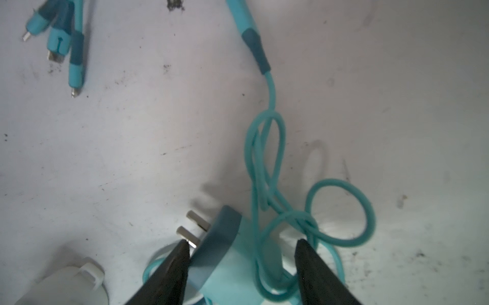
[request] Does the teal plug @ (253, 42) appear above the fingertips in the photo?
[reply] yes
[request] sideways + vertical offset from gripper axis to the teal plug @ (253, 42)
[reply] right 0.7 centimeters, up 9.4 centimeters
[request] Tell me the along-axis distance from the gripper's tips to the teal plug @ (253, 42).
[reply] 4.7 centimeters
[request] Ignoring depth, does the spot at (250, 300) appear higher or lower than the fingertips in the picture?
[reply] lower
